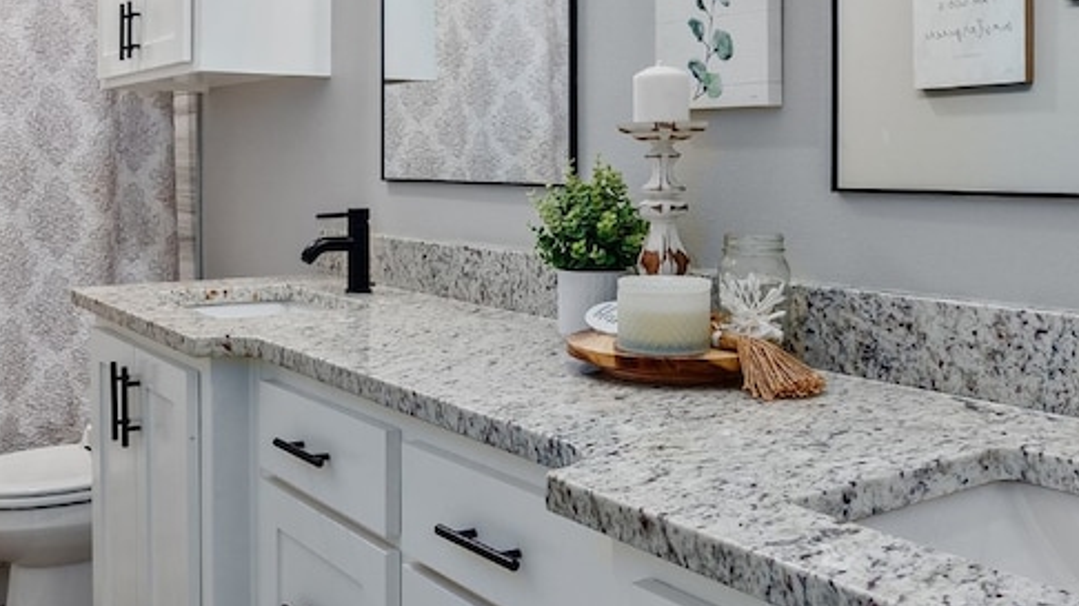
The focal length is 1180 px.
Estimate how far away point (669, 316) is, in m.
1.278
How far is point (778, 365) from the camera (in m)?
1.217
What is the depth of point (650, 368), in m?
1.268
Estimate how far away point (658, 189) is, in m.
1.441
